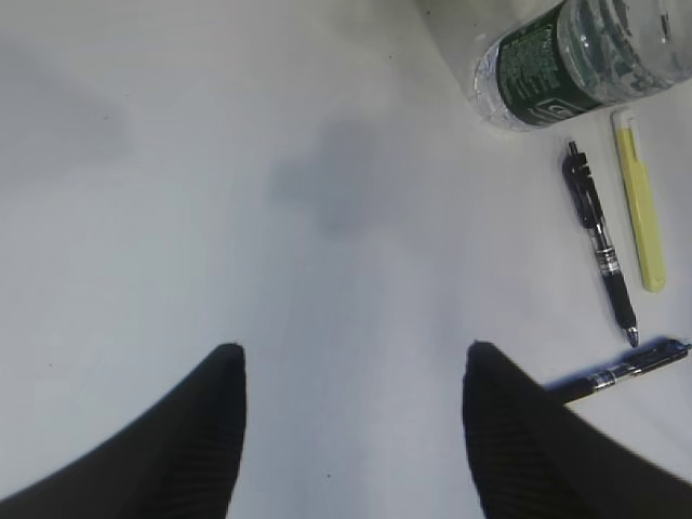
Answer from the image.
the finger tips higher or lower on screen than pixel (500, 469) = higher
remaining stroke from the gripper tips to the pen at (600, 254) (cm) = 23
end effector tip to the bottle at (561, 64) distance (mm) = 204
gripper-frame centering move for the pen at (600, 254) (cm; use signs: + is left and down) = [-16, 6]
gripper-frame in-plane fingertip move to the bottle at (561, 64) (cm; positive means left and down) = [-10, -6]
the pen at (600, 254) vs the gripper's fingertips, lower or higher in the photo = higher
